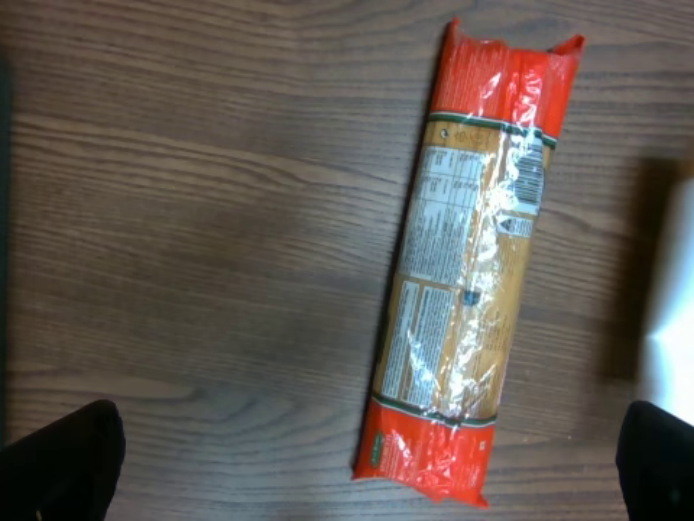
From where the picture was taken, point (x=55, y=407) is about 326 millimetres away.
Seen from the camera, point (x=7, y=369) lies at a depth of 323 millimetres.
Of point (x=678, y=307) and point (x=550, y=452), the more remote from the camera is point (x=550, y=452).
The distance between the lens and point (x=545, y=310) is 323 millimetres.
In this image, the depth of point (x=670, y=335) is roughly 270 millimetres.
